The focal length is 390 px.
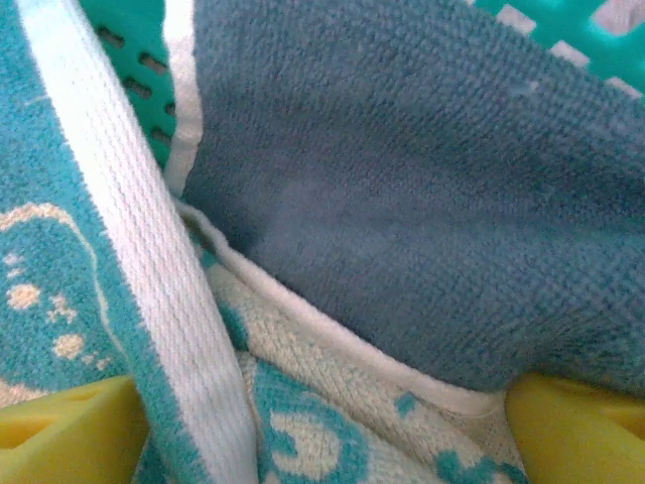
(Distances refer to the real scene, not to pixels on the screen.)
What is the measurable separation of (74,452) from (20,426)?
13 millimetres

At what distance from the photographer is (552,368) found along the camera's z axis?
0.262 feet

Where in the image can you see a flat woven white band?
[141, 232]

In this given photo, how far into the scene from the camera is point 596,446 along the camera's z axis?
0.07 m

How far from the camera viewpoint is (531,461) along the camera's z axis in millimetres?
85

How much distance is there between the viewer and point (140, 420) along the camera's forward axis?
9.1cm

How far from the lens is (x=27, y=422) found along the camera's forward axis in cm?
7.1

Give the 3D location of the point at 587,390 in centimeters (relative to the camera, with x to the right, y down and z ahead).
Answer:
(5.2, 2.9, 7.7)

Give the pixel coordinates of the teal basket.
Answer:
(564, 30)

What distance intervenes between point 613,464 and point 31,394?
0.13m

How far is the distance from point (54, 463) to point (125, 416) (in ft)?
0.07

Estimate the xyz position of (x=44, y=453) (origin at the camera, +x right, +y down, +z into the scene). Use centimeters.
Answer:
(-4.4, 3.3, 6.1)

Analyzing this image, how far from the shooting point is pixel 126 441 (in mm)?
85

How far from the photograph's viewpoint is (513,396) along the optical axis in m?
0.09

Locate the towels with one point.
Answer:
(403, 182)

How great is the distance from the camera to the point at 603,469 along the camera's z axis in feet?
0.21
